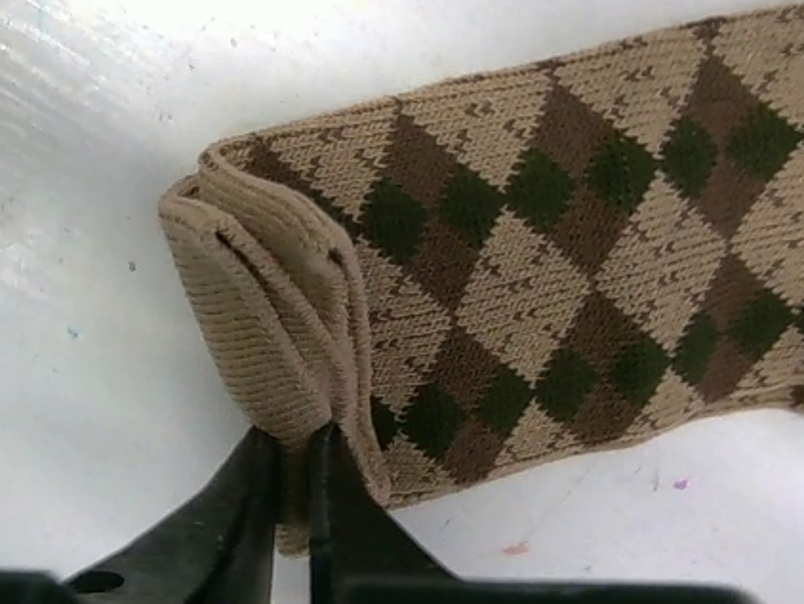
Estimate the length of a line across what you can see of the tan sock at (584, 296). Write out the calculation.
Real size ≈ 7.7 cm
Edges: (531, 66), (618, 445)
Apparent size = √((618 − 531)² + (445 − 66)²) = 389 px
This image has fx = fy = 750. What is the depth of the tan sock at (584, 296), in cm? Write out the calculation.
Distance from the camera = focal length × real size ÷ apparent size = 750 × 7.7 ÷ 389 = 14.8 cm
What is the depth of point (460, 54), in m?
0.132
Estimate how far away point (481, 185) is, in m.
0.133
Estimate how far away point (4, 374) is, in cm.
14.0
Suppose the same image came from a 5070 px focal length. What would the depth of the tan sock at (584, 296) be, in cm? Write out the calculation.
Distance from the camera = focal length × real size ÷ apparent size = 5070 × 7.7 ÷ 389 = 100.4 cm
